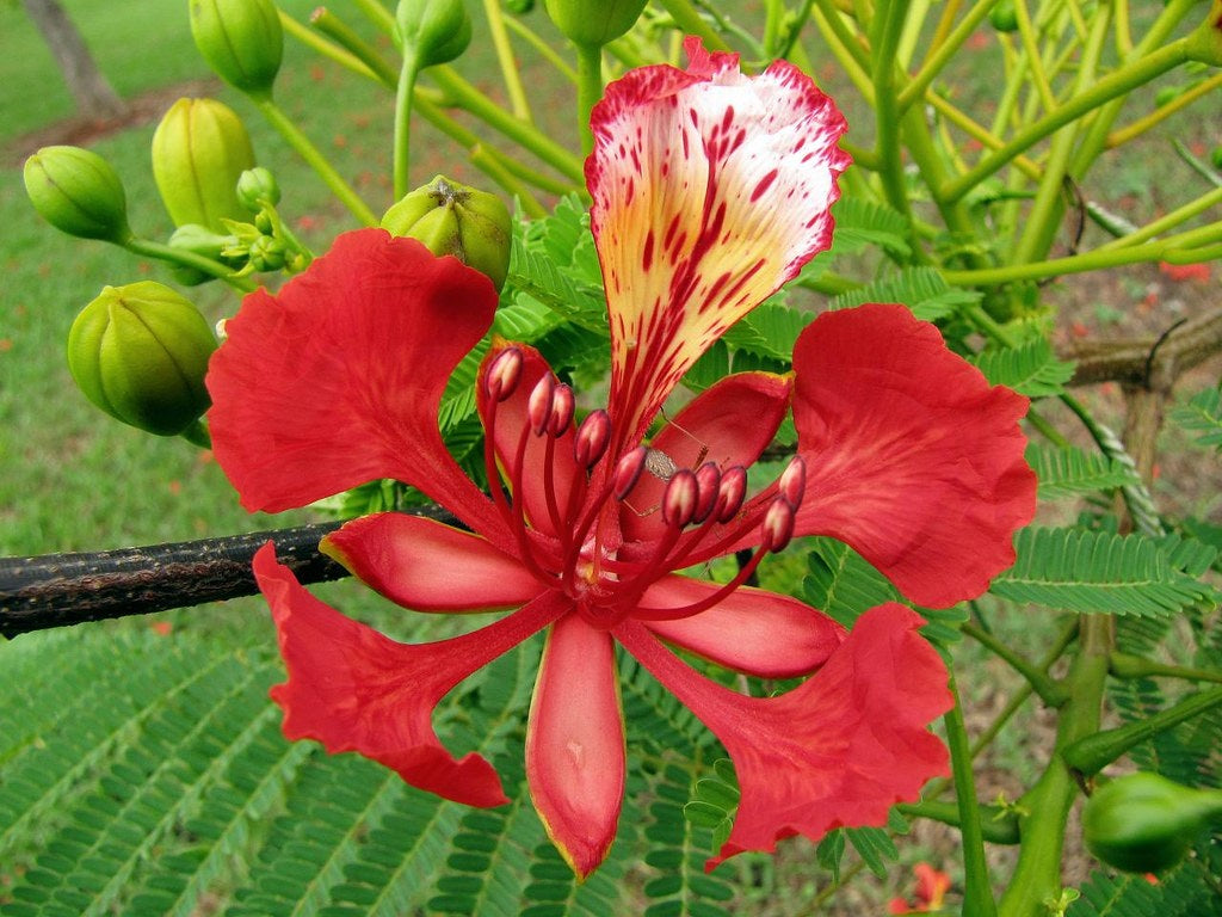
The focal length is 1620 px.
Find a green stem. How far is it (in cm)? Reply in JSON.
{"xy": [1073, 111], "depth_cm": 25.6}
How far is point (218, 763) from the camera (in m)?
0.294
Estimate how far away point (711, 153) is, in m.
0.208
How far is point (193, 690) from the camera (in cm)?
30.3
